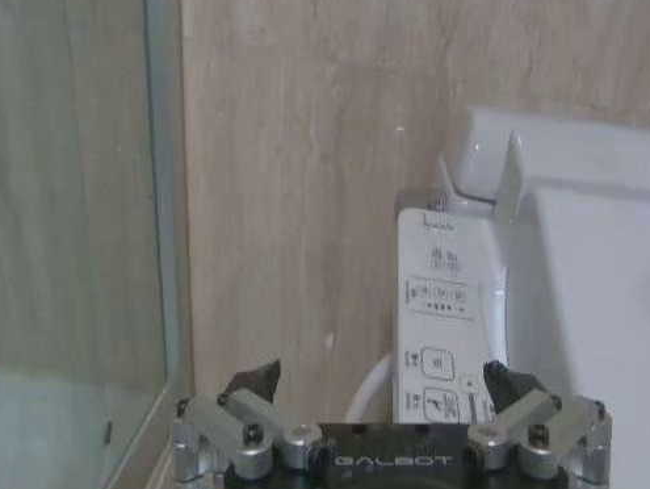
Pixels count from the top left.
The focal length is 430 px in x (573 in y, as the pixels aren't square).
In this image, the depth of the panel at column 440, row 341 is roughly 26.0 cm.
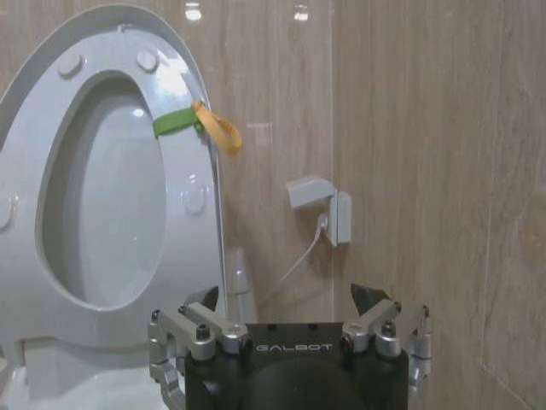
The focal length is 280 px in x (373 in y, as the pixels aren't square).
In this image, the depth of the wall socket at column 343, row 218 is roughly 71.3 cm.
